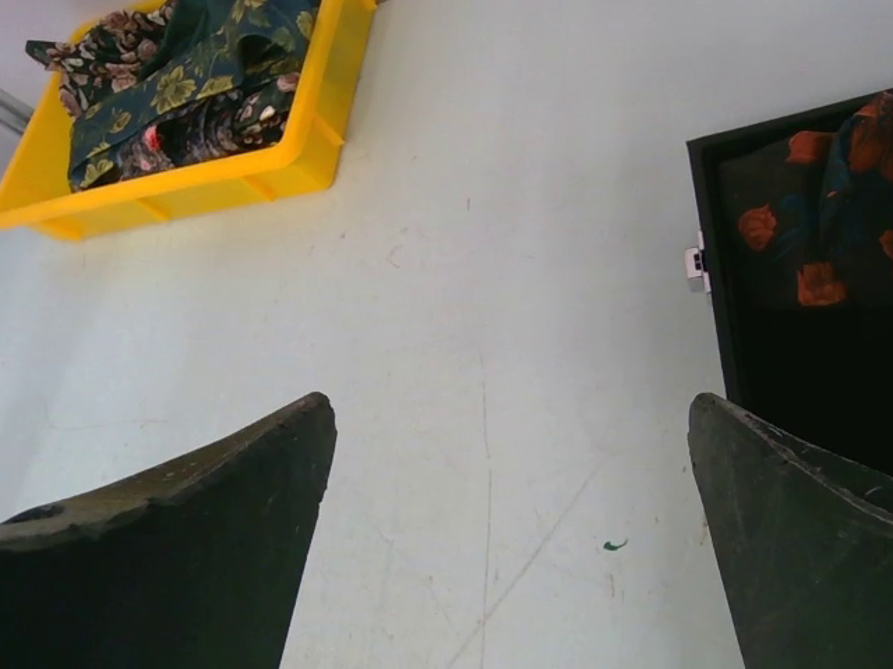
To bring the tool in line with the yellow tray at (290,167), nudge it left.
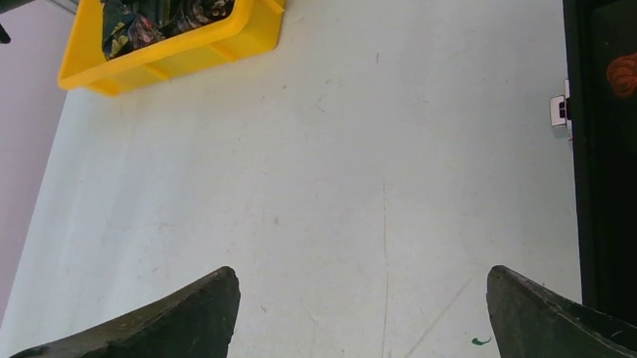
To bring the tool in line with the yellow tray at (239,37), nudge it left.
